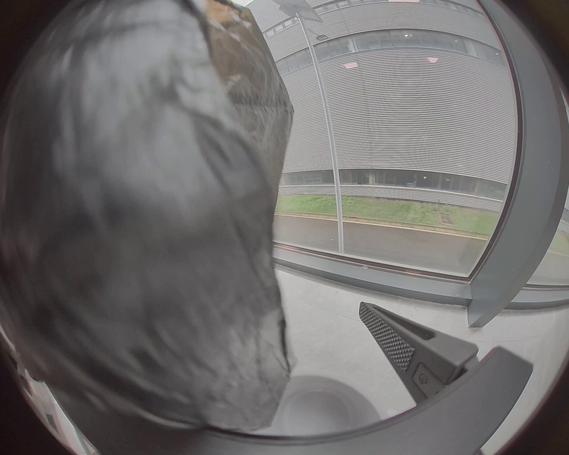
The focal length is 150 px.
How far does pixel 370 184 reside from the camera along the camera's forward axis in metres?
0.38

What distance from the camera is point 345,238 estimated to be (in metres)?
0.53

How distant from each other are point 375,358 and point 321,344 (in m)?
0.16

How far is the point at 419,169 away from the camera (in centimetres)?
28.3

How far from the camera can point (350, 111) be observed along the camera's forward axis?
0.974ft

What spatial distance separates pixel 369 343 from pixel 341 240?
35.1 centimetres

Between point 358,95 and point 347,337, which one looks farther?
point 347,337

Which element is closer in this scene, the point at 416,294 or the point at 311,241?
the point at 416,294

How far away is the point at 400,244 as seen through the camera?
0.42 meters

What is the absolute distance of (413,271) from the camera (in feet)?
1.34

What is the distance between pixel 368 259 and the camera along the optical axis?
0.51m

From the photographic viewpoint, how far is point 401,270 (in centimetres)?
43.0

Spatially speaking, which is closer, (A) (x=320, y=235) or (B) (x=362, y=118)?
(B) (x=362, y=118)

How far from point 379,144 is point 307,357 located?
597 millimetres

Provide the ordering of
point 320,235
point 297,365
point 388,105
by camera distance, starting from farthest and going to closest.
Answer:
point 320,235 > point 297,365 > point 388,105

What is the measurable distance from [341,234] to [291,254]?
0.24 metres

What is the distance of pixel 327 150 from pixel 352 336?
53.5 centimetres

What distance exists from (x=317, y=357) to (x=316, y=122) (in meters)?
0.65

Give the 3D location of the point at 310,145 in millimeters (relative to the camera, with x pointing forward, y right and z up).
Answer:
(405, 77, 239)

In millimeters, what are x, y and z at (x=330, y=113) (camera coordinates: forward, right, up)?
(324, 119, 291)

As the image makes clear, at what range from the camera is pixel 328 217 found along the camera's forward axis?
522 mm

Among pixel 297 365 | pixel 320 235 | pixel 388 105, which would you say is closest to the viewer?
pixel 388 105

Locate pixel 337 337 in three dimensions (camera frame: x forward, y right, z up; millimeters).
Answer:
(375, 157, -320)
